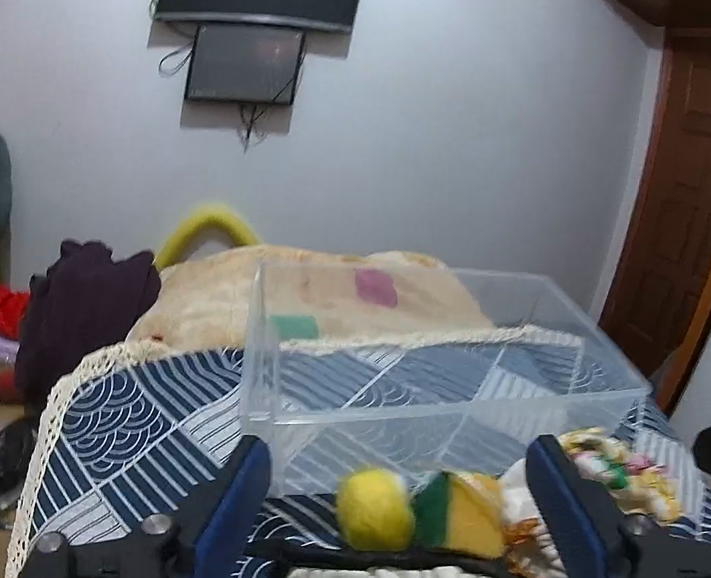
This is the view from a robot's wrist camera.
From this vantage point, how far off is the spot at pixel (345, 41), in centimetres? Leave out the unit.
=> 137
How far is the spot at pixel (290, 90) from me, looking through this camera, in centimetres? Leave out the unit.
=> 133
The spot at pixel (173, 149): more than 100 cm from the lens or not?
=> yes
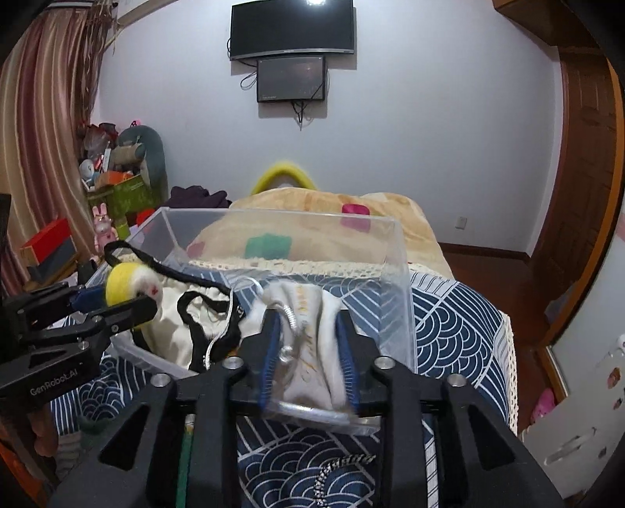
From this vantage point, how far off is the spot at pixel (221, 246), in centimetres? Leave out the unit.
=> 26
How far is the spot at pixel (107, 218) from me, looking through this camera, in centimetres? Leave out the unit.
=> 78
The spot at pixel (292, 466): more than 20 cm from the lens or not?
=> no
